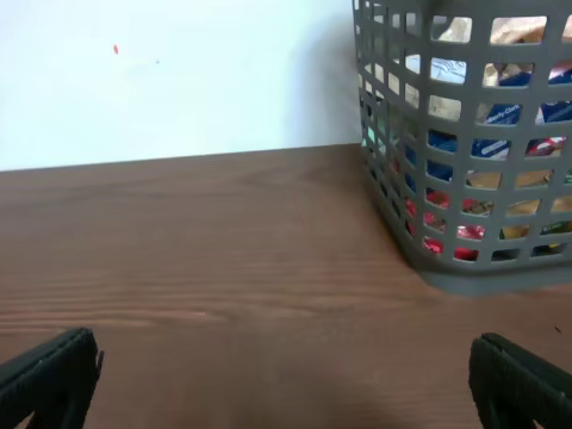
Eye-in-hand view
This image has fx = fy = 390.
Question: Tell me the distance from the viewpoint to pixel column 168, row 234. A rough figure will do. Reply in plain English.
Answer: Somewhere near 44 cm.

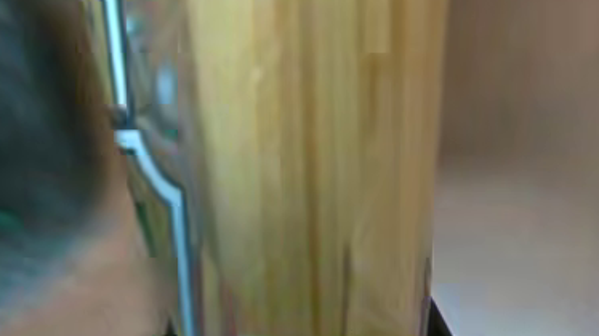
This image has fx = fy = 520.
Question: Tell me the distance from the viewpoint to pixel column 495, row 172. A rough figure will do. Reply in plain English.
Answer: Somewhere near 29 cm.

